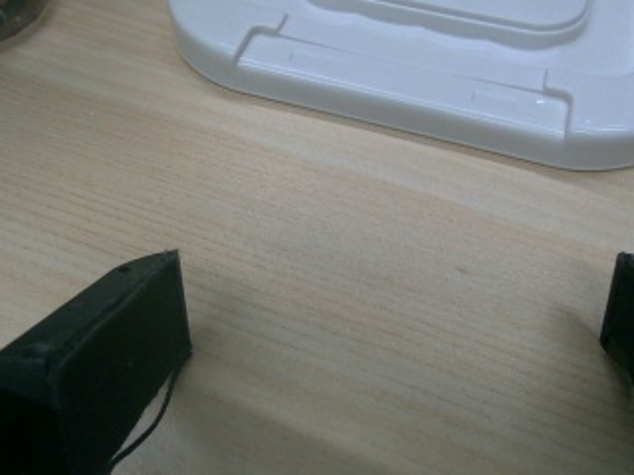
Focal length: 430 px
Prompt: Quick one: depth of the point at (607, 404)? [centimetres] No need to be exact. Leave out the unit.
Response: 8

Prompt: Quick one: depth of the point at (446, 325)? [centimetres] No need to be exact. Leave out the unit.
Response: 10

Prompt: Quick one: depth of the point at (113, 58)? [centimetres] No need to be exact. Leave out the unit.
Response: 15

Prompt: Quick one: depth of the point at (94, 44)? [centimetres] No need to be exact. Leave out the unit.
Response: 15

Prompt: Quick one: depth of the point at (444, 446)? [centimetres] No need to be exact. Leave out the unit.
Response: 8

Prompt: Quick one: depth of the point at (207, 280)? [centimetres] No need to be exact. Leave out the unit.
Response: 11

